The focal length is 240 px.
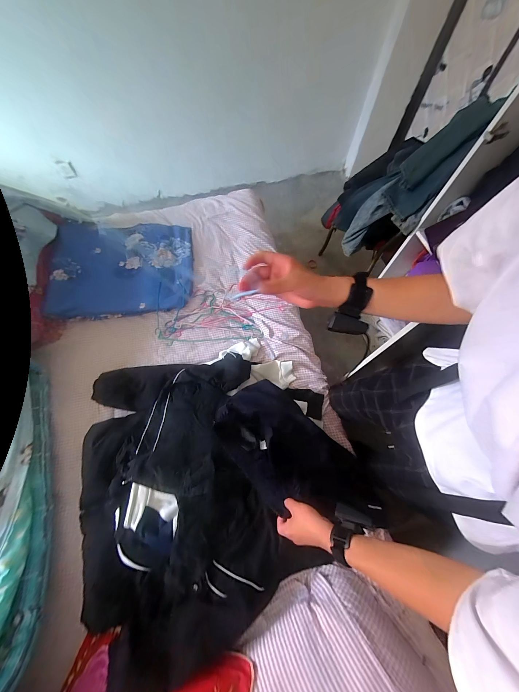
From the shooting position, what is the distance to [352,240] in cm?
118.6

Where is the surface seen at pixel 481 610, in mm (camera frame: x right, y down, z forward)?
(221, 264, 235)

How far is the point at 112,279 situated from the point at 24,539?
0.960 m

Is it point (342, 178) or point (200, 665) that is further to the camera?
point (342, 178)

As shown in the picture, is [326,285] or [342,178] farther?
[342,178]

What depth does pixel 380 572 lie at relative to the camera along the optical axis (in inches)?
13.70

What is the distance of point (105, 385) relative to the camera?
0.847 meters

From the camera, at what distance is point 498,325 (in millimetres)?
267

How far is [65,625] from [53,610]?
0.190 feet

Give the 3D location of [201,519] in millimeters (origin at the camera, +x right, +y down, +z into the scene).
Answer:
(-165, 492, 669)

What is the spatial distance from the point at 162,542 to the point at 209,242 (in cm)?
122.3

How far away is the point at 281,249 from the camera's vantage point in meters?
1.734

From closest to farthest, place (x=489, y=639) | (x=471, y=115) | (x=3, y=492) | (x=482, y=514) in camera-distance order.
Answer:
(x=489, y=639) → (x=482, y=514) → (x=3, y=492) → (x=471, y=115)

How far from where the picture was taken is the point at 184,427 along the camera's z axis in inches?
30.86

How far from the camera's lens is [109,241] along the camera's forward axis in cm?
113.2

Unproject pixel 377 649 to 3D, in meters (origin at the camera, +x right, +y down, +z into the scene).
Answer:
(0.278, 0.716, 0.557)

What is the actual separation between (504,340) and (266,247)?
44.66 inches

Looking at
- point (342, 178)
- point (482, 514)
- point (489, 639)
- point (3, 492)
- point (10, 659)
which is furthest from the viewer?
point (342, 178)

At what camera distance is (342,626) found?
0.589 metres

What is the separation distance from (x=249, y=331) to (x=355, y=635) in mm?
951

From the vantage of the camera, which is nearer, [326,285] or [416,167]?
[326,285]

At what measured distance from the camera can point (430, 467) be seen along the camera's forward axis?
0.457 metres

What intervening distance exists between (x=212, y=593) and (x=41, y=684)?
0.487m
